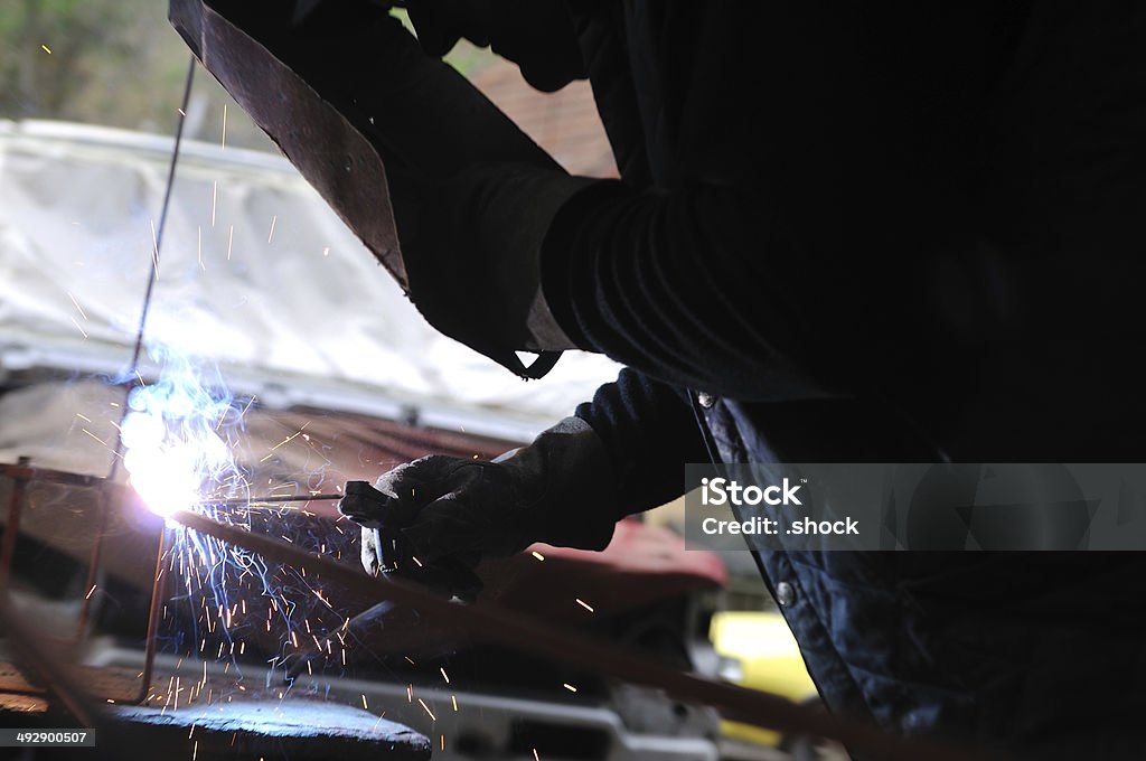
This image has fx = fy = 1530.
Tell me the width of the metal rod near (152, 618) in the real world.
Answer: about 0.01 meters
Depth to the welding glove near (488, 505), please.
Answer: about 1.44 meters
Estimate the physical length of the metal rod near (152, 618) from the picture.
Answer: about 0.17 meters
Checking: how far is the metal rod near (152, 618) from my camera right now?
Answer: about 1.51 meters
